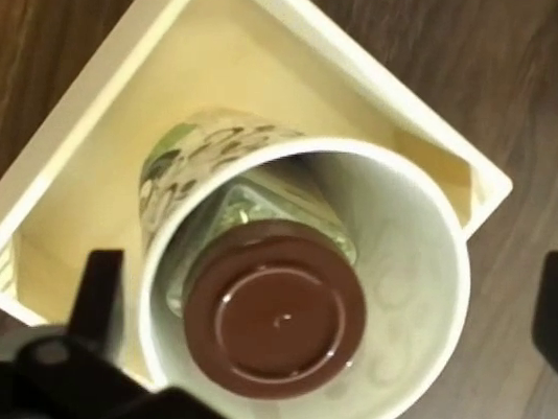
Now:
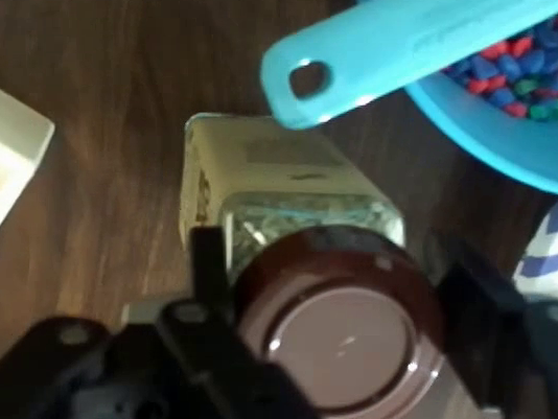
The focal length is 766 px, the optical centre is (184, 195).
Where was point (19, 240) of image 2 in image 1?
hidden
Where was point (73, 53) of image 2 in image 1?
[484, 106]
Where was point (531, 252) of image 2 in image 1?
out of view
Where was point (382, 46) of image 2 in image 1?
out of view
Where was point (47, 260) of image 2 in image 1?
hidden
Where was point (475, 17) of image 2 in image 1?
out of view
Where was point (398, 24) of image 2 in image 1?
out of view
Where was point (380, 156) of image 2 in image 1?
out of view
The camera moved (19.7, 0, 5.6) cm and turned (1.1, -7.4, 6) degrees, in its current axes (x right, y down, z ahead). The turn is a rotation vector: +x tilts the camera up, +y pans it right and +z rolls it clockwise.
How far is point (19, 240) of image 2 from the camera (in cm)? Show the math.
Same point in image 1: hidden, so can't triangulate
Depth by eye ≈ 26.1 cm
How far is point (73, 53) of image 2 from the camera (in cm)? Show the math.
Same point in image 1: (484, 106)
Lens distortion: small
Corrected for the turn = (484, 106) rotated by (-1.1, 7.4, -6) degrees = (593, 78)
Parallax in x = 593 - 73 = 520 px
Pixels from centre = 593 - 184 = 409 px
Depth = (focal length * move right - pixels from centre * move ahead) / parallax = (766 * 19.7 - 409 * 5.6) / 520 = (15090.2 - 2290.4) / 520 = 12799.8 / 520 = 24.6 cm
